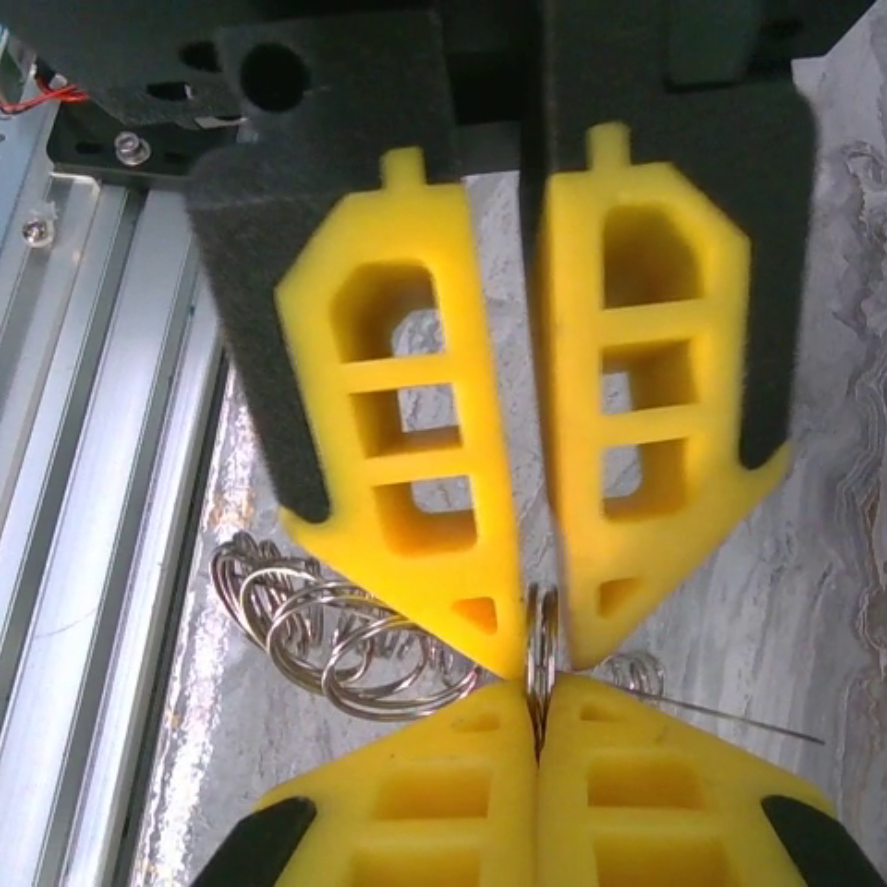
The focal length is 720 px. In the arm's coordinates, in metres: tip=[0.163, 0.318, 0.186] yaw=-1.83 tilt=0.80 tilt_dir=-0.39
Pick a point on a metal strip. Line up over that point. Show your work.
Metal strip: pixel (36, 780)
Going straight down, the gripper lands at: (469, 711)
Gap right in the image ≈ -0.141 m
Gap up in the image ≈ -0.021 m
Image right, in the arm's axes = (cos(yaw), sin(yaw)) = (cos(-1.83), sin(-1.83)) = (-0.256, -0.967)
Image up, in the arm's axes = (-sin(yaw), cos(yaw)) = (0.967, -0.256)
Move = gap right * image right + gap up * image up = -0.141 * (-0.256, -0.967) + (-0.021) * (0.967, -0.256) = (0.016, 0.142) m
Target = tip + move = (0.163, 0.318) + (0.016, 0.142) = (0.179, 0.460) m
Length of the move = sqrt(0.016^2 + 0.142^2) = 0.143 m
Lined up to begin with (within 0.02 m)? 0.143 >= 0.02, so no
